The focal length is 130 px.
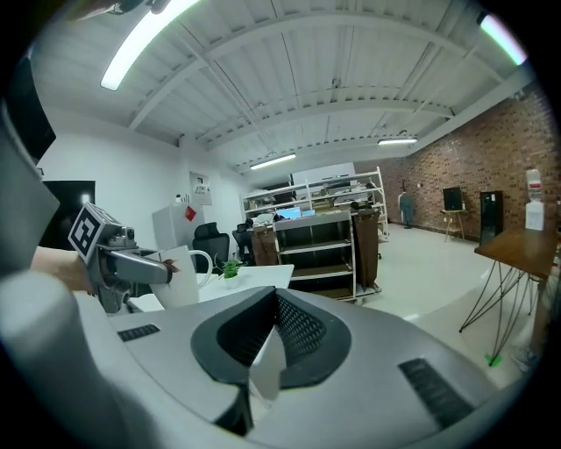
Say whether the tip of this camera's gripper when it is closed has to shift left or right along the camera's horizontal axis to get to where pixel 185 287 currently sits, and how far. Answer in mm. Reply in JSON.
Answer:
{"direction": "left", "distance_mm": 115}

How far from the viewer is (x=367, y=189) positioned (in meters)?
2.91

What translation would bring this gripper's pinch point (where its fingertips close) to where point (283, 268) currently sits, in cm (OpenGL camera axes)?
(5.6, -29.4, -89.1)

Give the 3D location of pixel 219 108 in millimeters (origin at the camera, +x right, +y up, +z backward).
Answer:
(-854, 1723, -1483)

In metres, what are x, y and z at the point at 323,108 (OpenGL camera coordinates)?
(0.751, 1.910, -1.686)

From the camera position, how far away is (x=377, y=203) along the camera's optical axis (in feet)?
9.43

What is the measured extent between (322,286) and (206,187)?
8.201 feet

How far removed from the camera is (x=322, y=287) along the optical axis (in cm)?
149.4

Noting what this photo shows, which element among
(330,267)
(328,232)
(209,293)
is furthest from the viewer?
(328,232)

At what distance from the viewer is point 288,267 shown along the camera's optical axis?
1.01 metres

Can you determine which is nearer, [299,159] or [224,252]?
[224,252]

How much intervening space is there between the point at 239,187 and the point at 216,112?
2.40 metres

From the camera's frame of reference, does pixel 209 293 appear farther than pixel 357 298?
No

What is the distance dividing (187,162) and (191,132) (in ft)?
1.97

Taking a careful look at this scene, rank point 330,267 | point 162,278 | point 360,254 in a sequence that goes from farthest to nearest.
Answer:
point 330,267 → point 360,254 → point 162,278

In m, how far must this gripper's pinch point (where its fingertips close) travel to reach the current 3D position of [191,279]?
0.12

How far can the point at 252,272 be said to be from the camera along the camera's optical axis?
1.01 m

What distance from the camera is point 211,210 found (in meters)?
2.34

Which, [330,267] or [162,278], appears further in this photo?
[330,267]

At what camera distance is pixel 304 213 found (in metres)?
2.93

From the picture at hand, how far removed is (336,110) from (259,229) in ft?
7.37

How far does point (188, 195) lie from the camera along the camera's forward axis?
1.83 metres

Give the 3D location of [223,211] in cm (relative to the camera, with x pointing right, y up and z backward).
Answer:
(-123.8, 29.4, -292.7)

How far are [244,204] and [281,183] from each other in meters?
1.92

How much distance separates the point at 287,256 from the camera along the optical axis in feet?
5.57

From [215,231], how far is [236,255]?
5.487ft

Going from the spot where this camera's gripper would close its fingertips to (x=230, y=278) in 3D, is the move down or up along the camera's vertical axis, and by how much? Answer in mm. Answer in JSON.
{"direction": "down", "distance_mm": 282}
